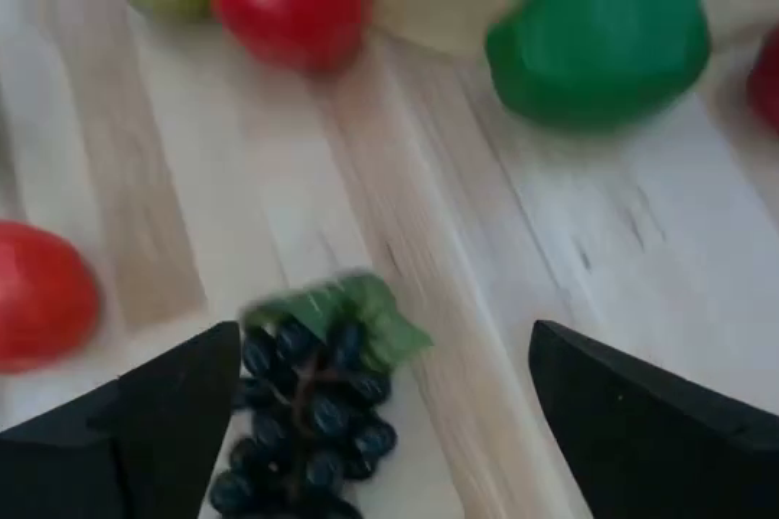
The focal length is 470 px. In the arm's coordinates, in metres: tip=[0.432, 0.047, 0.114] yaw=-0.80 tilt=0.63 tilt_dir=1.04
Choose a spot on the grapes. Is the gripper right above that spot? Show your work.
Grapes: pixel (306, 411)
Spot straight below the gripper: (409, 357)
Offset right in the image ≈ -0.041 m
Offset up in the image ≈ -0.023 m
Image right, in the arm's axes = (cos(yaw), sin(yaw)) = (cos(-0.80), sin(-0.80)) = (0.697, -0.717)
Image up, in the arm's axes = (-sin(yaw), cos(yaw)) = (0.717, 0.697)
Move = offset right · image right + offset up · image up = -0.041 · (0.697, -0.717) + (-0.023) · (0.717, 0.697) = (-0.045, 0.013) m
Goal = tip + move = (0.432, 0.047) + (-0.045, 0.013) = (0.387, 0.060) m
Length of the move = √((-0.045)² + 0.013²) = 0.047 m
Lined up (within 0.02 m)? 0.047 ≥ 0.02, so no
